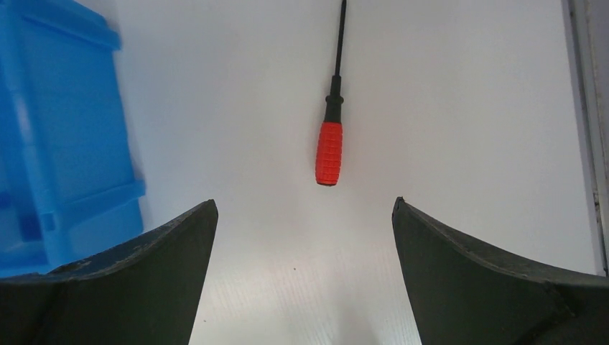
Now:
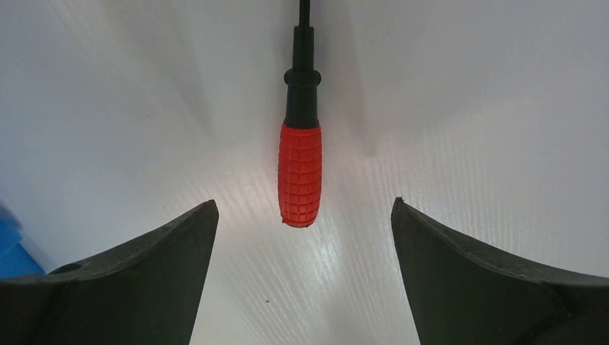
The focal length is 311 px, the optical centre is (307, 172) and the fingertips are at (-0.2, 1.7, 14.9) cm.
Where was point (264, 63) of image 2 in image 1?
[312, 94]
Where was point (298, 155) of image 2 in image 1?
[330, 136]
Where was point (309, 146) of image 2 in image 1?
[337, 133]
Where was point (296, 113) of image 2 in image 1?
[330, 115]
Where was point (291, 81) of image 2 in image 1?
[329, 100]
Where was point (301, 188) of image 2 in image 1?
[330, 156]
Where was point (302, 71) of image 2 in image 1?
[334, 96]
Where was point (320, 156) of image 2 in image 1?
[341, 143]
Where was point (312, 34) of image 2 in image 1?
[340, 79]
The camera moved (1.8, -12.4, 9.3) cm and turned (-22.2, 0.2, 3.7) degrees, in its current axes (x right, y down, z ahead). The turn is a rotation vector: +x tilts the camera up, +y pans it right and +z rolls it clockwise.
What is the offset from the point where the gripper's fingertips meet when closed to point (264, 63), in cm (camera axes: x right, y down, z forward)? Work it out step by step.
Same point in image 1: (312, 94)
Lens distortion: small
Corrected for the turn = (312, 94) rotated by (22.2, -0.2, -3.7) degrees = (301, -56)
Shift in y = -56 - 63 = -119 px
Pixels from centre = -56 - 172 = -228 px
Depth = (focal length · move down - pixels from centre · move ahead) / shift = (311 · (-12.4) - (-228) · 9.3) / (-119) = (-3856.4 - (-2120.4)) / (-119) = -1736 / (-119) = 14.6 cm
Right of the camera = (x - centre x) · depth / focal length = (264 - 307) · 14.6 / 311 = -2.0 cm
Down from the camera = (y - centre y) · depth / focal length = (63 - 172) · 14.6 / 311 = -5.1 cm
From the fingertips = (right, down, depth) - fingertips = (-2.0, -5.1, 14.6) - (-0.2, 1.7, 14.9) = (-1.8, -6.8, -0.3) cm
If I closed now, would that point be between the fingertips? no
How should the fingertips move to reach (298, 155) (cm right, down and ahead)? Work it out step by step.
Same point in image 1: (330, 136)
Lens distortion: small
Corrected for the turn = (330, 136) rotated by (22.2, -0.2, -3.7) degrees = (325, -1)
Shift in y = -1 - 155 = -156 px
Pixels from centre = -1 - 172 = -173 px
Depth = (focal length · move down - pixels from centre · move ahead) / shift = (311 · (-12.4) - (-173) · 9.3) / (-156) = (-3856.4 - (-1608.9)) / (-156) = -2247.5 / (-156) = 14.4 cm
Right of the camera = (x - centre x) · depth / focal length = (298 - 307) · 14.4 / 311 = -0.4 cm
Down from the camera = (y - centre y) · depth / focal length = (155 - 172) · 14.4 / 311 = -0.8 cm
From the fingertips = (right, down, depth) - fingertips = (-0.4, -0.8, 14.4) - (-0.2, 1.7, 14.9) = (-0.2, -2.5, -0.5) cm
If I closed now, would that point be between the fingertips? no
